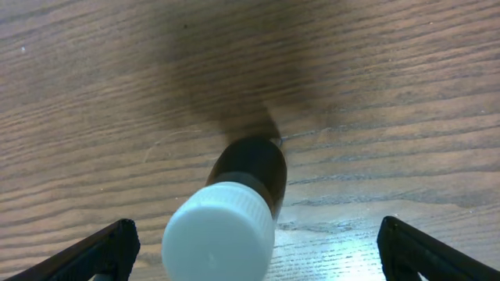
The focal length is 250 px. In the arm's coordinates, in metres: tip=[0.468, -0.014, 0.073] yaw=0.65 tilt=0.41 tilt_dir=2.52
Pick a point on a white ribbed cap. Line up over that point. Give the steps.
White ribbed cap: pixel (217, 243)
Spot straight below the gripper: (249, 230)
Offset right in the picture ≈ -0.004 m
Offset up in the picture ≈ 0.009 m, after correcting for the viewing angle (in raw pixels, the point is below the landing spot)
Picture right, in the arm's axes = (cos(yaw), sin(yaw)) = (cos(0.65), sin(0.65)) = (0.796, 0.605)
Picture up, in the arm's axes = (-sin(yaw), cos(yaw)) = (-0.605, 0.796)
Move = offset right × picture right + offset up × picture up = -0.004 × (0.796, 0.605) + 0.009 × (-0.605, 0.796) = (-0.009, 0.005) m
Goal = tip + move = (0.468, -0.014) + (-0.009, 0.005) = (0.459, -0.009) m
Length of the move = √((-0.009)² + 0.005²) = 0.010 m
Lined up before moving (within 0.02 m)? 0.010 < 0.02, so yes
